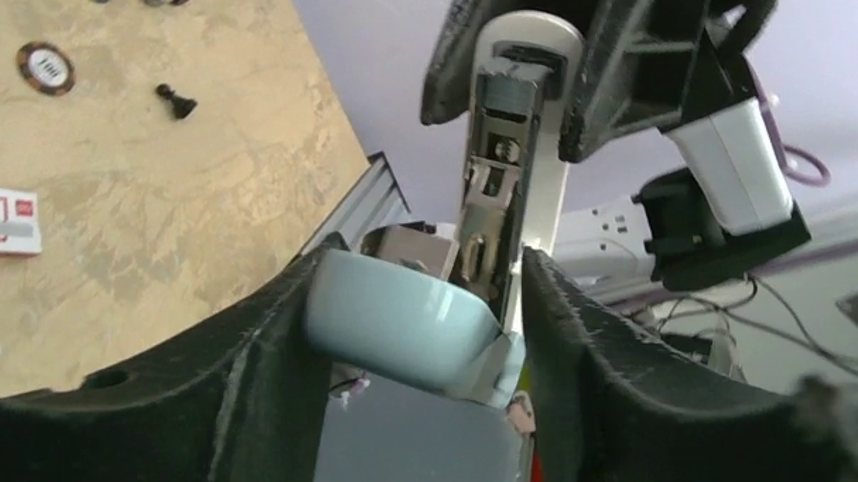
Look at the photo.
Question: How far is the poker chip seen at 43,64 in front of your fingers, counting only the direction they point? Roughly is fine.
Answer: 10 in forward.

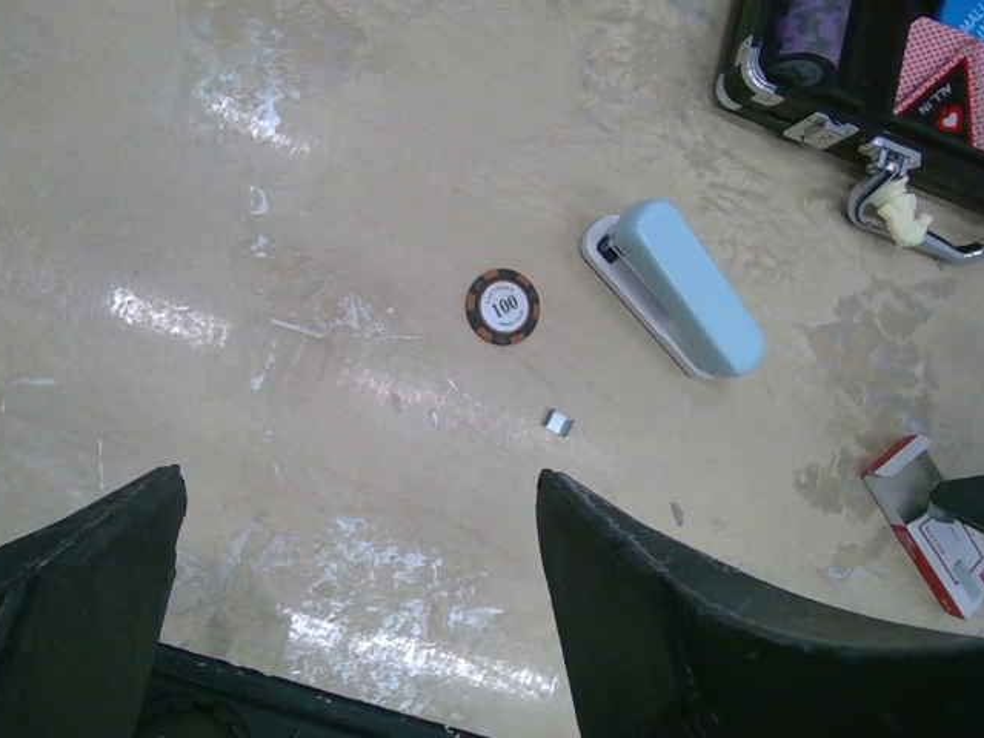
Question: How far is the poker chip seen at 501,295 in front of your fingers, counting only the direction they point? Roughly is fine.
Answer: 7 in forward.

